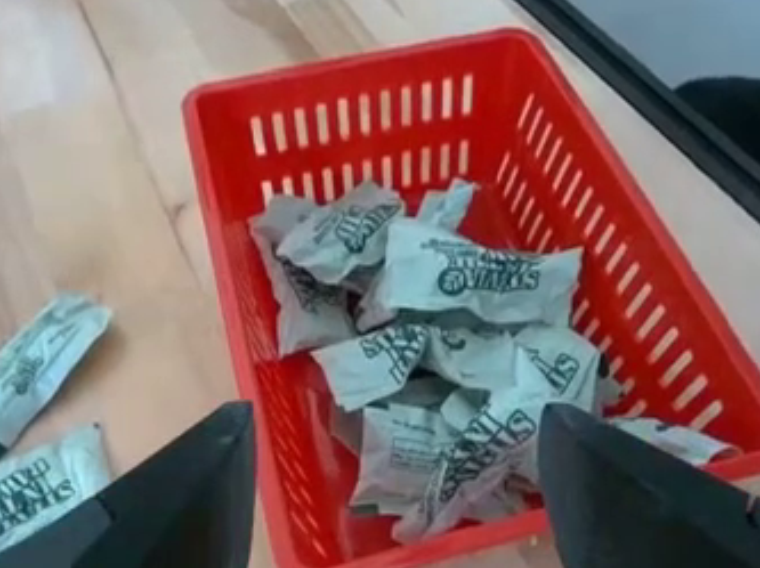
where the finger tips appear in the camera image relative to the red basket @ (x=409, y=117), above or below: below
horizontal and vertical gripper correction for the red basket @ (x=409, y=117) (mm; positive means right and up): 15, 30
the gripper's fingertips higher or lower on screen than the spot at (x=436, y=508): higher
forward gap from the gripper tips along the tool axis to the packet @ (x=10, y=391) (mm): 101
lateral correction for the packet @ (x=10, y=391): left
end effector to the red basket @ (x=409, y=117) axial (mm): 154
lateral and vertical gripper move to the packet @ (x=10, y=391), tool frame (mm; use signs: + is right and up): -107, -44
